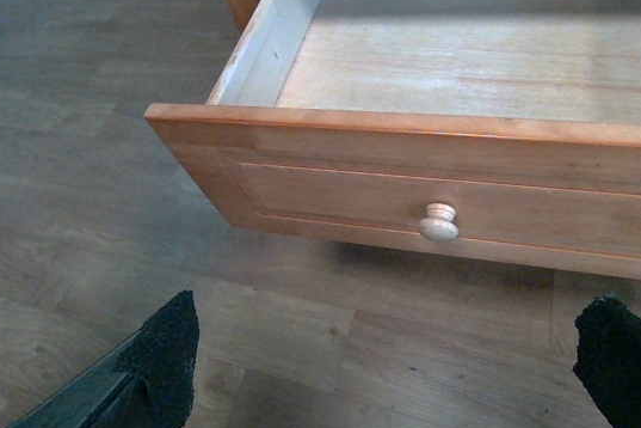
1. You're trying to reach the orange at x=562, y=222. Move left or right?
This photo doesn't show any orange.
